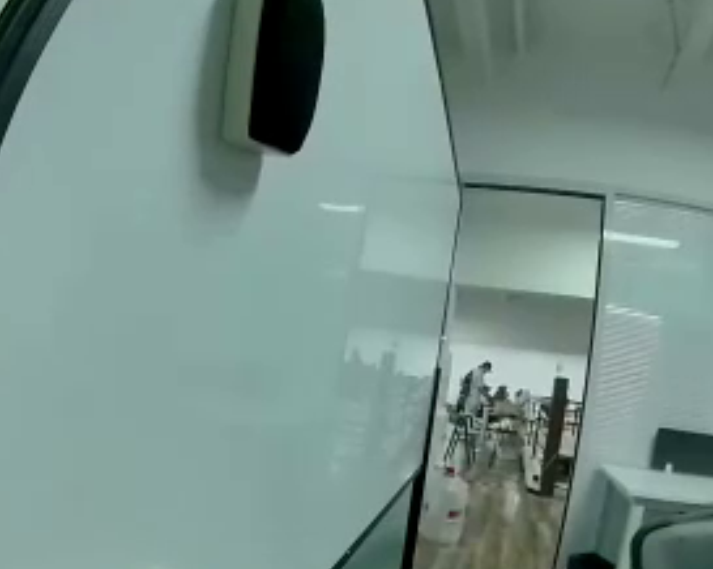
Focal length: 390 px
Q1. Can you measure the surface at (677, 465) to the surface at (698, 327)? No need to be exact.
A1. Roughly 81 centimeters.

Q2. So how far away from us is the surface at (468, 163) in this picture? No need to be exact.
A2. Roughly 254 centimeters.

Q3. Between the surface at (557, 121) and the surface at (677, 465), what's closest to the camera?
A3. The surface at (677, 465).

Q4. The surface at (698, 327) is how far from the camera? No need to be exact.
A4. Roughly 174 centimeters.

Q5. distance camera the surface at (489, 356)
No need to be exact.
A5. Roughly 267 centimeters.

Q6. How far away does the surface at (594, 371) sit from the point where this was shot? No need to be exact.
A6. Roughly 189 centimeters.

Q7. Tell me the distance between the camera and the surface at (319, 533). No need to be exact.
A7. Roughly 40 centimeters.

